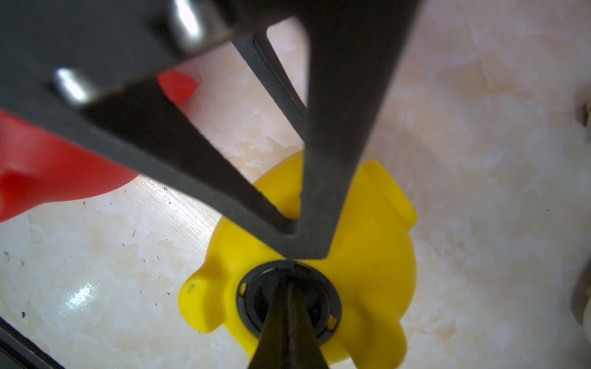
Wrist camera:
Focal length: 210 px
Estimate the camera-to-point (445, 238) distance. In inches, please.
Its depth is about 7.2 in.
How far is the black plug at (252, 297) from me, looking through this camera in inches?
Roughly 3.6 in.
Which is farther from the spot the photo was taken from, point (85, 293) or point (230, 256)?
Looks like point (85, 293).
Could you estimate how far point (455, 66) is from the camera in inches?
About 6.7 in.
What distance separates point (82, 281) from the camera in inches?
It's roughly 7.5 in from the lens.
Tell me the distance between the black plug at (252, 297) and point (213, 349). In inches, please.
Close to 6.0 in.
